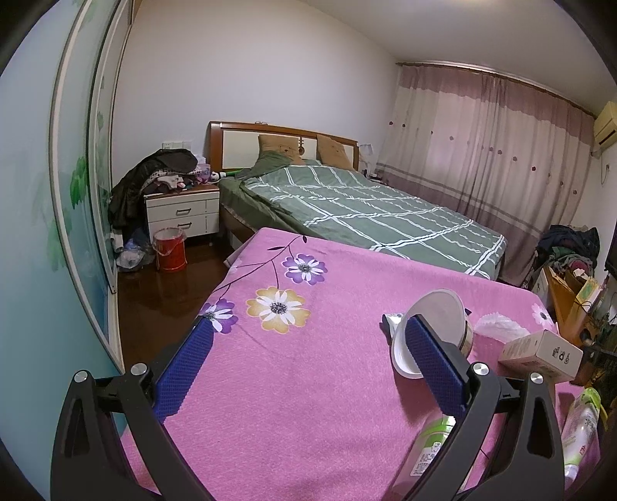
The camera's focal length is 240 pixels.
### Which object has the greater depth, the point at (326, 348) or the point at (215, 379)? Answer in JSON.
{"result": "point at (326, 348)"}

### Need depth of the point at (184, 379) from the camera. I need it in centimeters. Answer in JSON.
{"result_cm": 7.5}

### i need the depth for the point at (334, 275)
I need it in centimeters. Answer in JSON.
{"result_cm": 34.1}

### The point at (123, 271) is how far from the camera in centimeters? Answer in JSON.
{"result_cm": 135.7}

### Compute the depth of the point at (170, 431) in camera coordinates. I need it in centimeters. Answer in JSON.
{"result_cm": 12.0}

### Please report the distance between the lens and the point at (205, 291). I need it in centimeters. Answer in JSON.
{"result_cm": 139.1}

